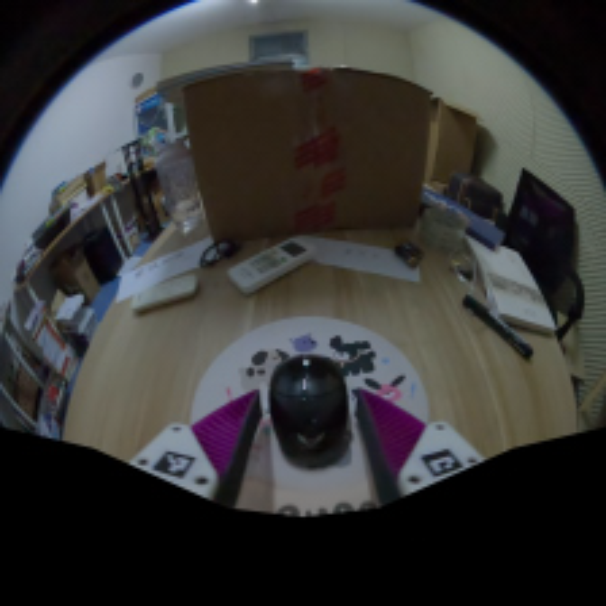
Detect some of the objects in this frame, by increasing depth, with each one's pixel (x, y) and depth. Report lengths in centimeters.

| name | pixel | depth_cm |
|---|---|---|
| large cardboard box | [274, 152] | 31.2 |
| white remote control | [179, 288] | 31.9 |
| white remote control | [263, 269] | 33.0 |
| clear plastic container | [442, 228] | 36.6 |
| white paper sheet | [328, 252] | 38.2 |
| clear plastic bottle | [177, 177] | 38.7 |
| white paper sheet | [182, 261] | 39.5 |
| large cardboard box | [453, 131] | 121.4 |

